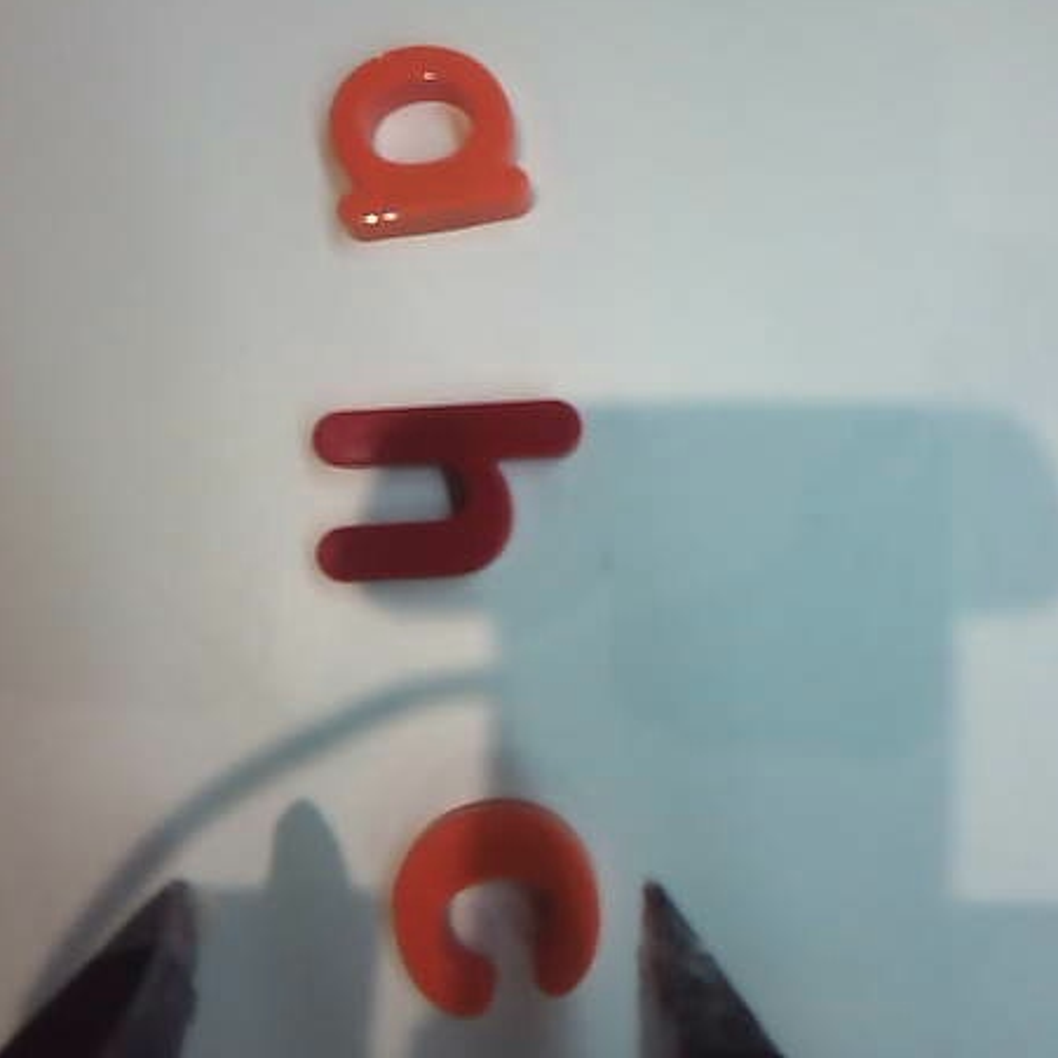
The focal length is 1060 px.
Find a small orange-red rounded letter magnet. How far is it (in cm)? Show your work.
Position in the image: (468, 188)
Endpoints: (411, 47), (438, 227)
Size in the image = √((438 - 411)² + (227 - 47)²) = 182 px
Real size ≈ 2.2 cm
Distance from the camera = focal length × real size / size in the image = 1060 × 2.2 / 182 = 12.8 cm
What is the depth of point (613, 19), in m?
0.13
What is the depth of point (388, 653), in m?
0.13
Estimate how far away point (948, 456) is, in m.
0.13
